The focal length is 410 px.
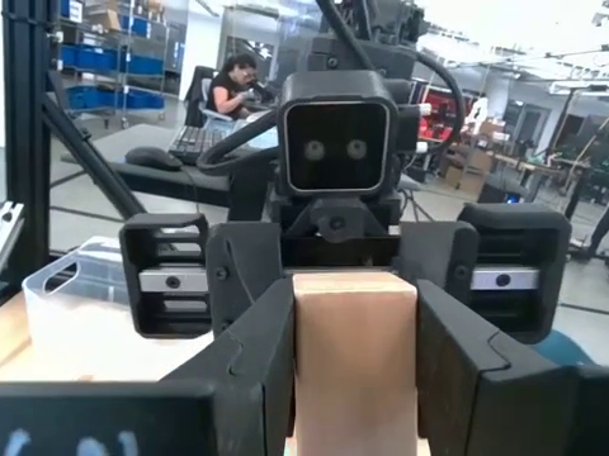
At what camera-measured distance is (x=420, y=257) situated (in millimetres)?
158

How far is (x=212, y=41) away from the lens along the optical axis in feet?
13.542

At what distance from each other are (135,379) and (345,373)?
1.267 feet

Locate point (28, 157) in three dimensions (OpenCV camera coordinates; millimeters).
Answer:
(-304, -78, 450)

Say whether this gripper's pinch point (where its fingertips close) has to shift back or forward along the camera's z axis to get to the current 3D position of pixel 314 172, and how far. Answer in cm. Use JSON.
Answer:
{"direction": "forward", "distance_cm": 5.6}

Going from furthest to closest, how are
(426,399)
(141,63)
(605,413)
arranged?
(141,63) > (426,399) > (605,413)

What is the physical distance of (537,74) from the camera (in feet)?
14.018

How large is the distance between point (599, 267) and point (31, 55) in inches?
198.61

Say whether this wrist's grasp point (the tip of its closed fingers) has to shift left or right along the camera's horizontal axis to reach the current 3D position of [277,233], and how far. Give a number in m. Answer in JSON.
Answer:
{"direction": "left", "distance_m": 0.020}

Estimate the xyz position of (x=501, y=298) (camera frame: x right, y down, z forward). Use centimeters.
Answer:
(8.2, 2.9, 17.1)

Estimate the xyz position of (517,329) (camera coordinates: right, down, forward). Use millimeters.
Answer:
(90, 43, 174)

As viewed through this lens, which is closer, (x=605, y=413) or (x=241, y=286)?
(x=605, y=413)

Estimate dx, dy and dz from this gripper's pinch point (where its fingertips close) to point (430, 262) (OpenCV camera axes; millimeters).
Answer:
(37, -6, 46)

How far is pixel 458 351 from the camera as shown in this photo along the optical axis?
6.9 centimetres

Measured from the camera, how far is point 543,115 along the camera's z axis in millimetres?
4338

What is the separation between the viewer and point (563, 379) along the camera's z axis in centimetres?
4.5

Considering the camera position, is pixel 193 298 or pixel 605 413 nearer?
pixel 605 413

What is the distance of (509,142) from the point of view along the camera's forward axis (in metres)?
4.459

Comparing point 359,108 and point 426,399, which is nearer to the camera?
point 426,399

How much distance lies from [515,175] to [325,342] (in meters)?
4.976

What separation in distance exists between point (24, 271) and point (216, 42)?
4143mm

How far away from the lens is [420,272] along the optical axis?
155 mm

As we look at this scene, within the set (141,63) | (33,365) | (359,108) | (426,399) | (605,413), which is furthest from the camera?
(141,63)

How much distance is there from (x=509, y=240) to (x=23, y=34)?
489 millimetres

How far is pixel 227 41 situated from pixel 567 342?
166.48 inches

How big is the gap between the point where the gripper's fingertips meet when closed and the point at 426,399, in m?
0.034

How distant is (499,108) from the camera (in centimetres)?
444.0
